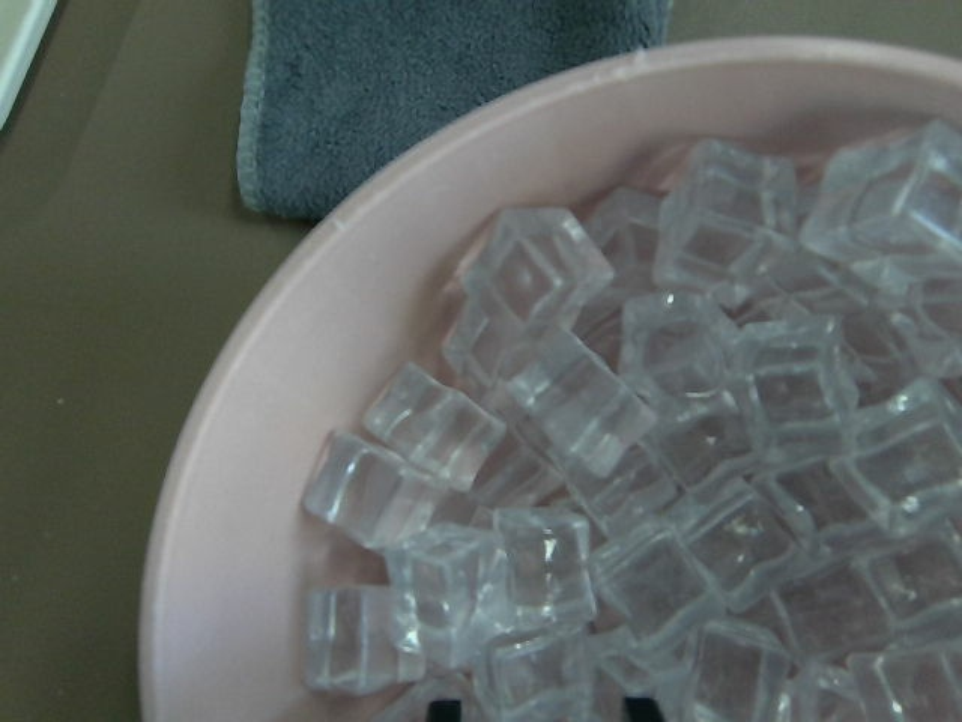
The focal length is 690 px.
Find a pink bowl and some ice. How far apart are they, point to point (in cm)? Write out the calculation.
Pink bowl: at (349, 309), depth ~ 15.8 cm
Ice: at (352, 655), depth ~ 16.3 cm
Difference in the image plane ~ 8.1 cm
Depth difference = 16.3 - 15.8 = 0.5 cm
Total distance = sqrt(difference in the image plane**2 + depth difference**2) = sqrt(8.1**2 + 0.5**2) = 8.1 cm
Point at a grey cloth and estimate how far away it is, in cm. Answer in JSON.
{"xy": [352, 81], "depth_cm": 20.9}
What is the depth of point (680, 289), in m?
0.152
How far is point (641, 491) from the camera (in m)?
0.145
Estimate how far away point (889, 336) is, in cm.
13.9
